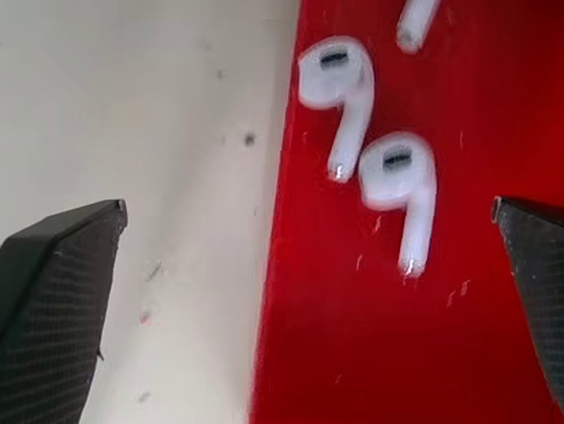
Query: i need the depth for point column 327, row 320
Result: The depth is 6.2 in.
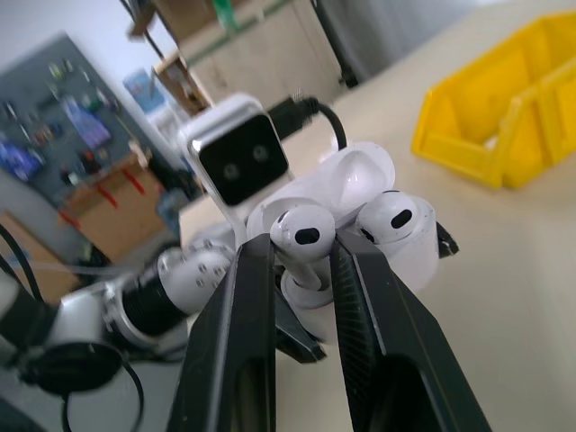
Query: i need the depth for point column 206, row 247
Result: The depth is 10.9 in.
